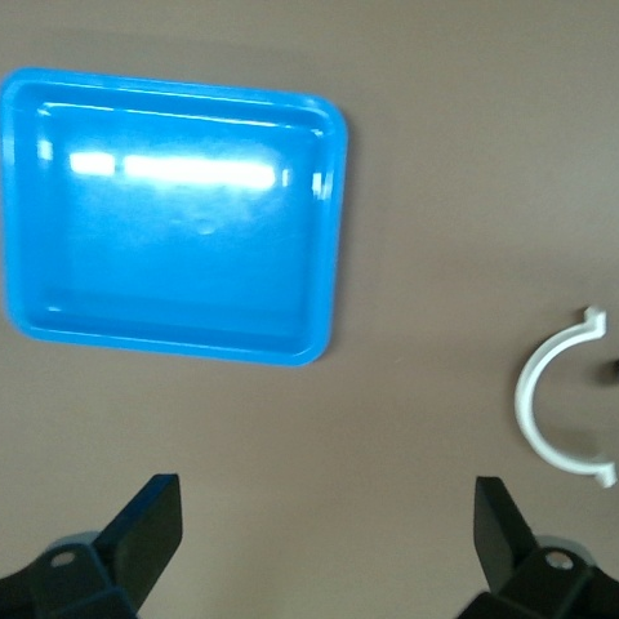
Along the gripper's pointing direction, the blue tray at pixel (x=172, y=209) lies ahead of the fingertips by 35.9 cm.
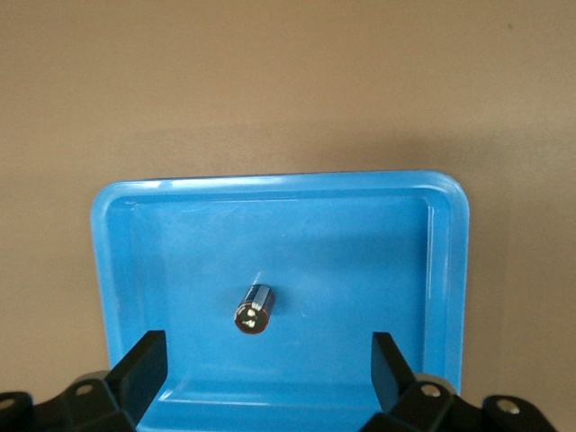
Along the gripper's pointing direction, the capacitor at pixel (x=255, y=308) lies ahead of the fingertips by 13.2 cm.
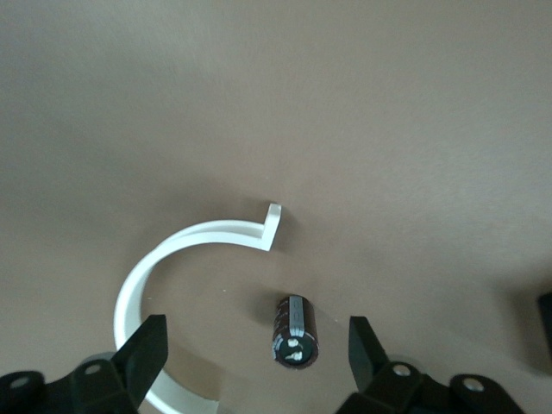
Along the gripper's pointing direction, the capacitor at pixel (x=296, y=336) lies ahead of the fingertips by 3.4 cm.
